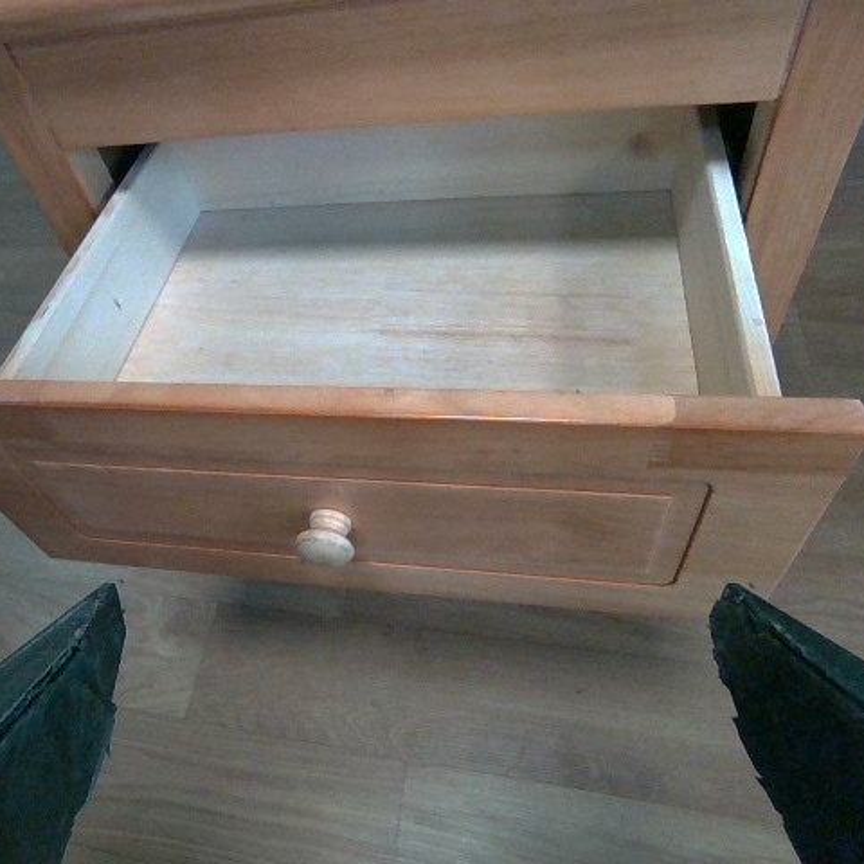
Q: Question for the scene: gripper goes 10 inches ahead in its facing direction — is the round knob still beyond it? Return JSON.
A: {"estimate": false}
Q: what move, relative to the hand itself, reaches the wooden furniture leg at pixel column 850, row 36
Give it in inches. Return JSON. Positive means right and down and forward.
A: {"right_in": 8.0, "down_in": -2.6, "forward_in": 10.5}
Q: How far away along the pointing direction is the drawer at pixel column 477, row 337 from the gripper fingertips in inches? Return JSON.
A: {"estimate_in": 12.3}
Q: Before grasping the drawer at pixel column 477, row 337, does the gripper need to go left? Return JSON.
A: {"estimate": false}
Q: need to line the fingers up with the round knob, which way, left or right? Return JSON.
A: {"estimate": "left"}
